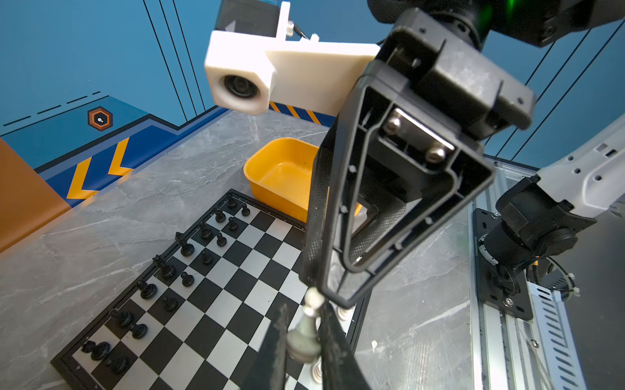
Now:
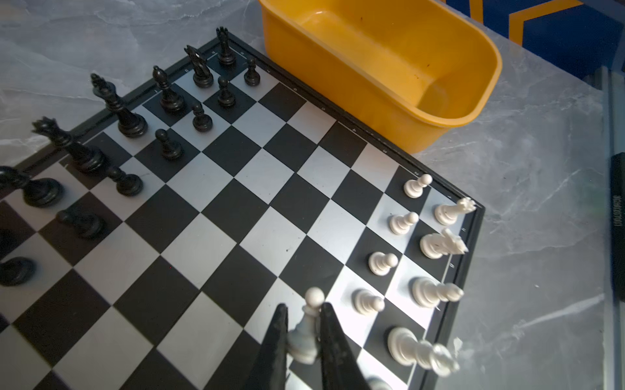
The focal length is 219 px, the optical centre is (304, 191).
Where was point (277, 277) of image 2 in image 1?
[264, 316]
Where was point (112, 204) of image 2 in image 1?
[180, 291]
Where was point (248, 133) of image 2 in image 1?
[245, 242]
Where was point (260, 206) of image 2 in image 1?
[253, 280]
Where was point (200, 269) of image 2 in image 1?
[225, 318]
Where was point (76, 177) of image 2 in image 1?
[161, 281]
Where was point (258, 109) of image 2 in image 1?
[250, 228]
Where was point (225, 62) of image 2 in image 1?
[231, 206]
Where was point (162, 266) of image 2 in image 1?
[206, 319]
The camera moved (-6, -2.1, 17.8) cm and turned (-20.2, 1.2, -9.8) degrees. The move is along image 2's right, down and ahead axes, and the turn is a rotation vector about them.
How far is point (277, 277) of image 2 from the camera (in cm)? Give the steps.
In image 1: (264, 316)
Lens distortion: small, but non-square pixels can throw off triangulation
Estimated depth ≈ 15.5 cm
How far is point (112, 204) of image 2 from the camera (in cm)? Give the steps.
In image 1: (180, 291)
Lens distortion: small
Corrected for the turn = (180, 291) rotated by (20.2, -1.2, 9.8) degrees = (175, 188)
Parallax in x = 175 - 112 = 63 px
Pixels from centre = 175 - 304 = -129 px
Depth = (focal length · move right - pixels from centre · move ahead) / parallax = (219 · (-6) - (-129) · 17.8) / 63 = (-1314 - (-2296.2)) / 63 = 982.2 / 63 = 15.6 cm
